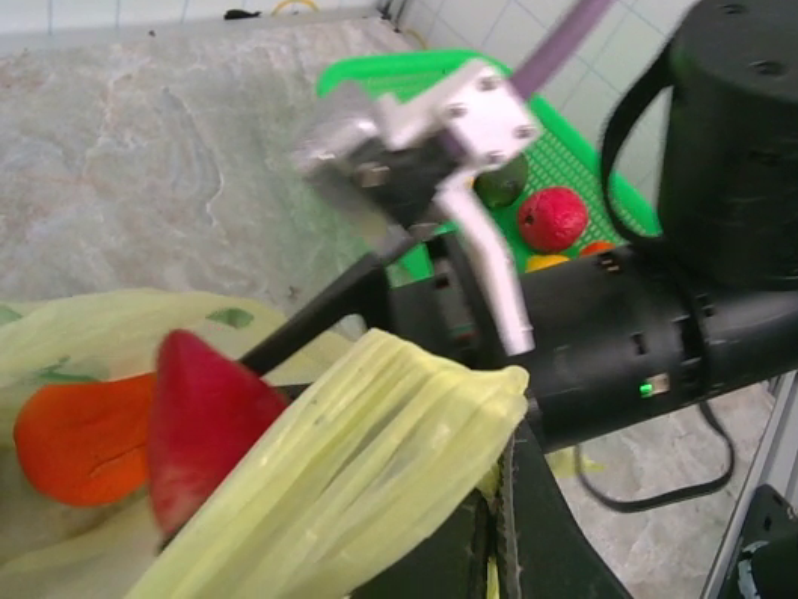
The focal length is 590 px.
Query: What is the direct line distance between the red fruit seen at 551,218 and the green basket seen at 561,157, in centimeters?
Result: 8.7 cm
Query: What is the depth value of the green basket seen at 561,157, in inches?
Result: 25.4 in
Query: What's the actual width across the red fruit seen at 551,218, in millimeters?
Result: 71 mm
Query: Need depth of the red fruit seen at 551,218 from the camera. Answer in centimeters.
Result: 59.4 cm
